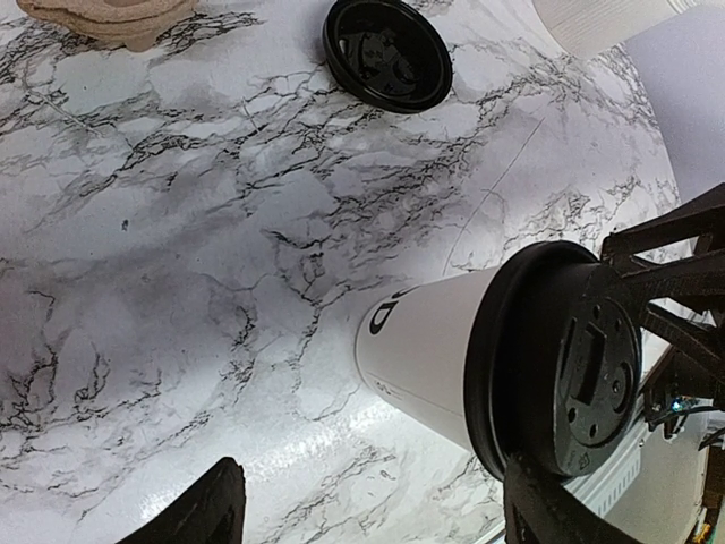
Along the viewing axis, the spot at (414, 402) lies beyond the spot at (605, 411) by 34 mm.
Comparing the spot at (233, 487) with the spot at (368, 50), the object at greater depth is the spot at (368, 50).
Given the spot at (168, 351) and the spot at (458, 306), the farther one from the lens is the spot at (168, 351).
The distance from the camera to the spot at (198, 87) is 174 mm.
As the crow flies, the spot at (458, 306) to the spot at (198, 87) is 172 mm.
